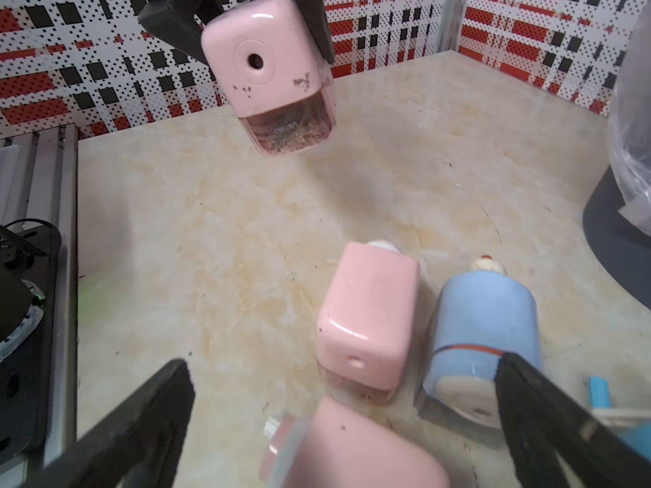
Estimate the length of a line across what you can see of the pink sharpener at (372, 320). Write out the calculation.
Real size ≈ 5.2 cm
Edge pixels: (321, 307), (412, 330)
Size in pixels = √((412 - 321)² + (330 - 307)²) = 94 px
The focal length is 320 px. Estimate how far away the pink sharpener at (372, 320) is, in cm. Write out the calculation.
Distance = focal length × real size / size in pixels = 320 × 5.2 / 94 = 17.7 cm
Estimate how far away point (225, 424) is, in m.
0.21
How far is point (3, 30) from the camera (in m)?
0.38
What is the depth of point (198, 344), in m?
0.24
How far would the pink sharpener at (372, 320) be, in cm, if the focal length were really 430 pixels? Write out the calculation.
Distance = focal length × real size / size in pixels = 430 × 5.2 / 94 = 23.8 cm
